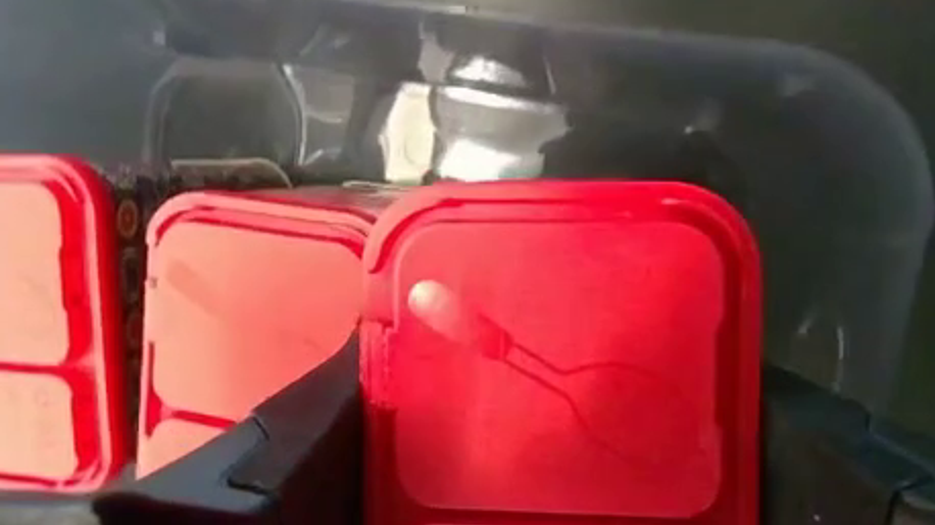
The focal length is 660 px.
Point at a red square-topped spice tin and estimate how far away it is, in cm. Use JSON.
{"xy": [560, 356], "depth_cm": 7.6}
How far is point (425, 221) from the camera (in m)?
0.078
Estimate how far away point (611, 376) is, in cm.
7.6
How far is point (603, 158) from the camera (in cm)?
17.8
